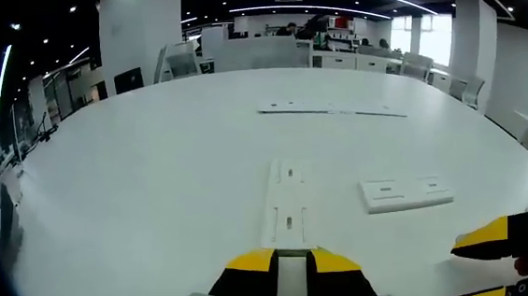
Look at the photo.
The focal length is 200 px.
the long white slotted strip at (288,214) depth: 6 inches
